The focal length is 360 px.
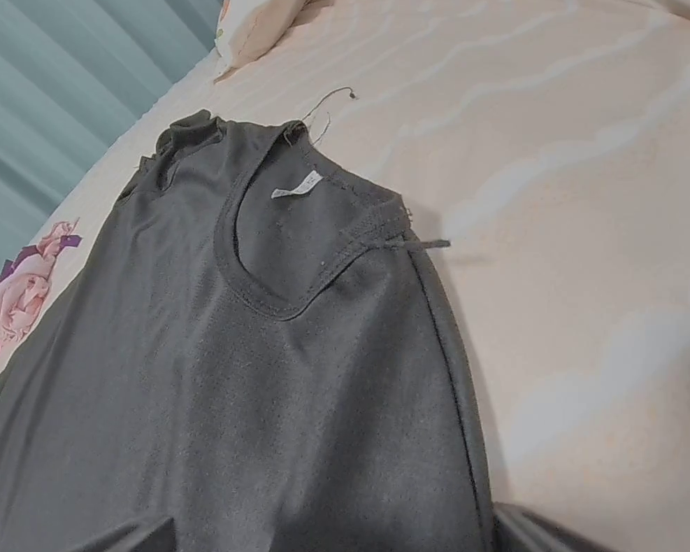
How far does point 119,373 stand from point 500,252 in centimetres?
22.0

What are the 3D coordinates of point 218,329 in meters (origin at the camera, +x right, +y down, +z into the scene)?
(-0.059, 0.024, 0.161)

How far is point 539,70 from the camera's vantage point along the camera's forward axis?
0.587 ft

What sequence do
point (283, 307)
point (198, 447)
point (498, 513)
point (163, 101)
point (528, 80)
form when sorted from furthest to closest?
1. point (163, 101)
2. point (528, 80)
3. point (283, 307)
4. point (198, 447)
5. point (498, 513)

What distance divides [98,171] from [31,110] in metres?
0.816

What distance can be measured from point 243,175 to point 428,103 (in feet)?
0.421

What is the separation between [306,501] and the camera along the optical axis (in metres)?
0.092

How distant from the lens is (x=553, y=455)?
7.7 centimetres

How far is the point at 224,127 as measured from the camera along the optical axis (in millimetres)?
336

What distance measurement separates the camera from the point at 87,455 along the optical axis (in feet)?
0.555

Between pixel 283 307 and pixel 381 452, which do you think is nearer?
pixel 381 452

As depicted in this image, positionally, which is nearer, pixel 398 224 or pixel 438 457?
pixel 438 457

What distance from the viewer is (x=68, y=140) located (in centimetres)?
133.9

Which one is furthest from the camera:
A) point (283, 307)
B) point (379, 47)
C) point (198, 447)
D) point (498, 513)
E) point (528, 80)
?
point (379, 47)

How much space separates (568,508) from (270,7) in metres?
0.679

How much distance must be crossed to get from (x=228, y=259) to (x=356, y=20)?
1.268ft

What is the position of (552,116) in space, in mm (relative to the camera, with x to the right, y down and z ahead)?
(94, -74, 150)

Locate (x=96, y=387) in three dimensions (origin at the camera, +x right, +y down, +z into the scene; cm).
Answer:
(-17.0, 7.1, 20.5)

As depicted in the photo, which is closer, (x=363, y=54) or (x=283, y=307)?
(x=283, y=307)

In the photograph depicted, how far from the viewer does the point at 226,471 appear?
111 millimetres

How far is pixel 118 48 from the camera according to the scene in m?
1.202

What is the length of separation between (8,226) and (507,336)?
2.220m

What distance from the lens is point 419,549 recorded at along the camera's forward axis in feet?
0.241
